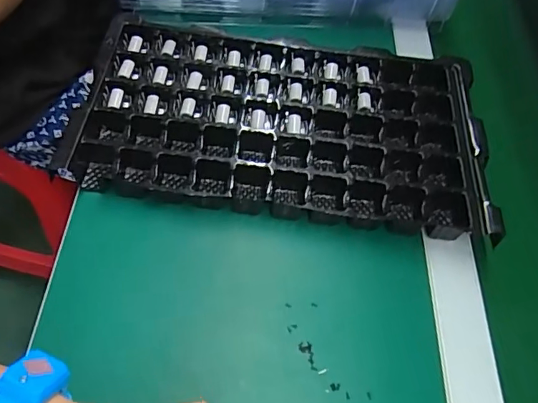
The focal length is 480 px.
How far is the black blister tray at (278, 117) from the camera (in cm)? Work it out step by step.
Endpoints: (57, 157), (501, 212)
True size ~ 42.2 cm
Size in pixels = sqrt((501 - 57)**2 + (212 - 157)**2) = 447 px
Distance from the camera = focal length * true size / size in pixels = 480 * 42.2 / 447 = 45.3 cm
